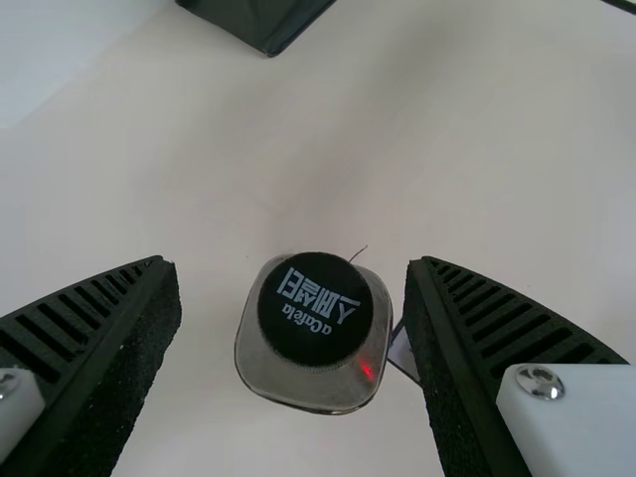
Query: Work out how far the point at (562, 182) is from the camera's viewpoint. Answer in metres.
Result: 0.33 m
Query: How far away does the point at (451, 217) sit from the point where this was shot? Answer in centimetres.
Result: 32 cm
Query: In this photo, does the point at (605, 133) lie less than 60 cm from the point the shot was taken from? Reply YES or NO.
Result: YES
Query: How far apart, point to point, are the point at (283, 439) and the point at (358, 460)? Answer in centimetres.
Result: 5 cm
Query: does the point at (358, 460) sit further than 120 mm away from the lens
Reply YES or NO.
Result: YES
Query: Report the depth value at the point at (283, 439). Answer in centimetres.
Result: 26 cm
